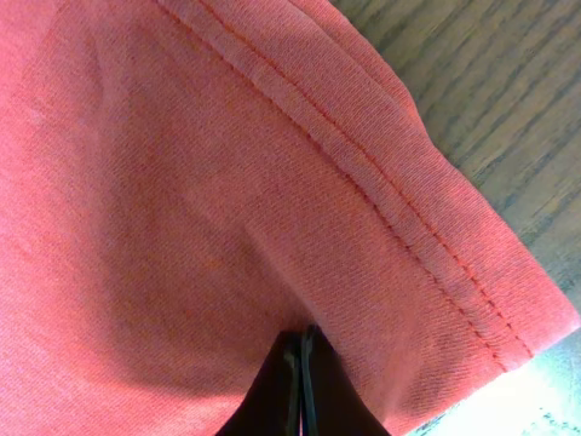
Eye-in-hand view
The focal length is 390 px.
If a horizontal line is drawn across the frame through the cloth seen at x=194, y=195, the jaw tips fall below it.
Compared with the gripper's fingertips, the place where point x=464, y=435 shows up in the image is lower.
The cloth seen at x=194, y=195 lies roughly 4.6 centimetres from the fingertips.
